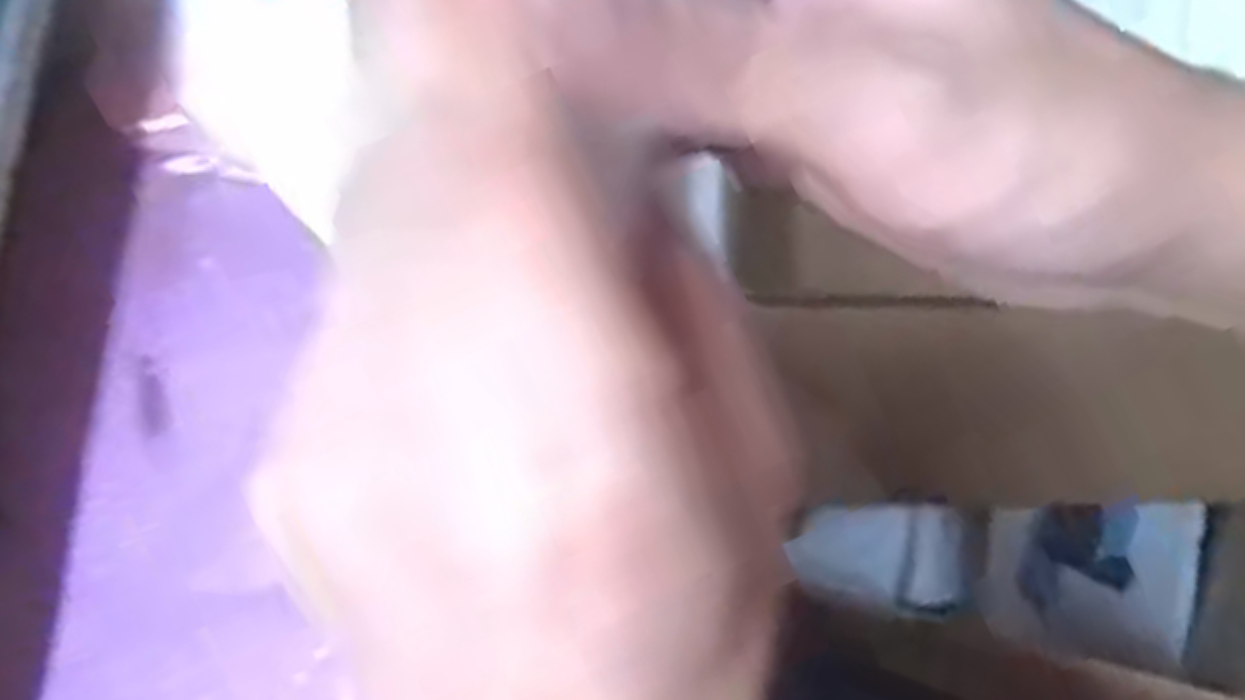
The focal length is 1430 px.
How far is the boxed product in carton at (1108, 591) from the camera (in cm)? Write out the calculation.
Endpoints: (977, 586), (1197, 586)
Physical size ≈ 14.9 cm
Size in pixels = 1197 - 977 = 220 px
Distance = focal length * physical size / size in pixels = 1430 * 14.9 / 220 = 96.8 cm
